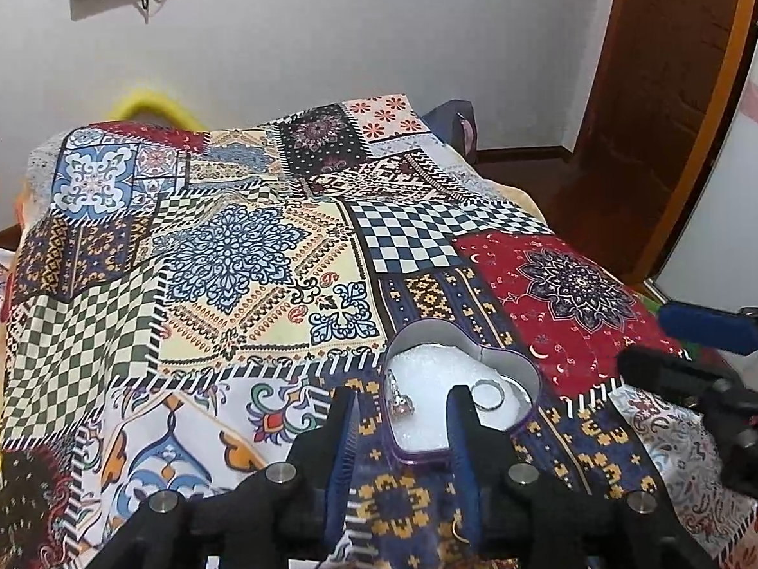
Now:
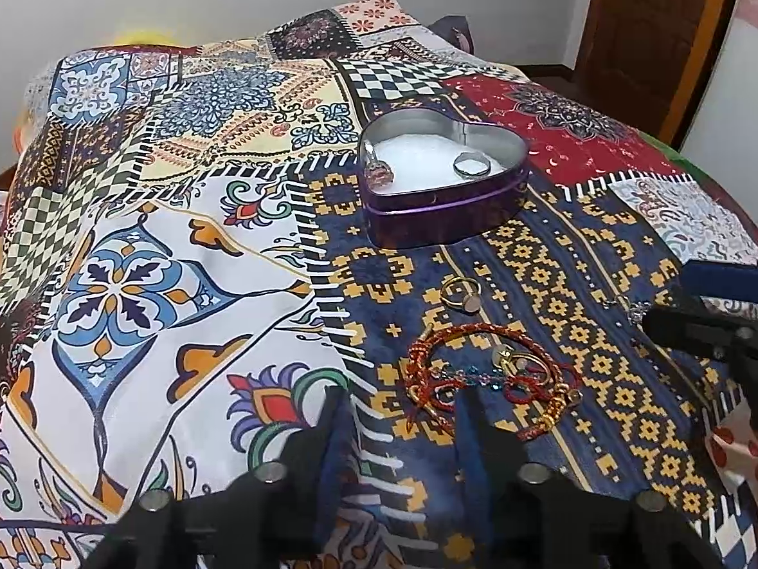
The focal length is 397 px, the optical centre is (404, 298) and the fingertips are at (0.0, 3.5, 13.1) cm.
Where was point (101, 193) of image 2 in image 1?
[121, 371]
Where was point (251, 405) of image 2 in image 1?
out of view
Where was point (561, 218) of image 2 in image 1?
[561, 443]
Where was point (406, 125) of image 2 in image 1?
[426, 338]
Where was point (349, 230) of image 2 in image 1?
[371, 453]
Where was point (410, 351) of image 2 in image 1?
out of view
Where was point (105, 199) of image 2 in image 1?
[127, 384]
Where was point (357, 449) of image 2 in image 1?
out of view
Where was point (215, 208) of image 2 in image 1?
[243, 420]
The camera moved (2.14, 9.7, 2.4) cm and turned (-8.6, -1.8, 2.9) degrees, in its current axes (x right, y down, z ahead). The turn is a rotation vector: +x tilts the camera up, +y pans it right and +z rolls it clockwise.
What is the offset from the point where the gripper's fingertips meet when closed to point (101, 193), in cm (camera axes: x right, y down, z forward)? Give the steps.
In image 1: (121, 371)
Lens distortion: too large to triangulate
Depth by eye ≈ 20.1 cm
Right of the camera ≈ -20.3 cm
Down from the camera ≈ -7.0 cm
Offset = (right, down, depth) − fingertips = (-20.3, -7.0, 20.1) − (0.0, 3.5, 13.1) = (-20.3, -10.5, 7.0) cm
Between the fingers? no
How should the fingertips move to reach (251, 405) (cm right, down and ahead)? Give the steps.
In image 1: out of view, so can't triangulate
Depth by eye ≈ 11.9 cm
Right of the camera ≈ -5.0 cm
Down from the camera ≈ 3.5 cm
Offset = (right, down, depth) − fingertips = (-5.0, 3.5, 11.9) − (0.0, 3.5, 13.1) = (-5.0, 0.0, -1.2) cm
Between the fingers? maybe
